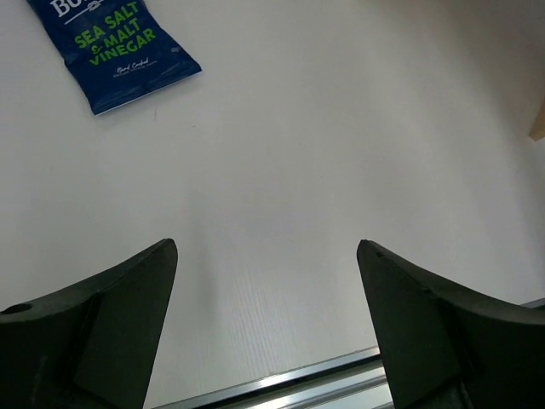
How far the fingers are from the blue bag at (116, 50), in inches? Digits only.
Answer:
14
